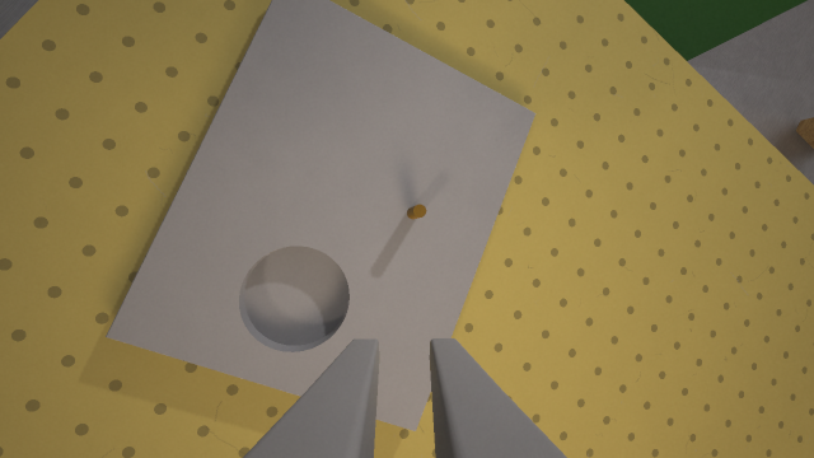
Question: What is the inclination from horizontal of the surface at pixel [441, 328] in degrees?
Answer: Around 0°.

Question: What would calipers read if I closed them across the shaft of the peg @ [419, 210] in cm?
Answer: Around 0.6 cm.

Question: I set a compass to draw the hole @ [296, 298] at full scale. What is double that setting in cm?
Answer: Around 4.7 cm.

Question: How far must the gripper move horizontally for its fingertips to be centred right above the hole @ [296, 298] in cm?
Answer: Around 3.5 cm.

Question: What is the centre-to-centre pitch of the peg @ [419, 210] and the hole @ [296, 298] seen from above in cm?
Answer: Around 6.6 cm.

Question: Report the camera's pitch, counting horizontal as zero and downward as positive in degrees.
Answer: Around 78°.

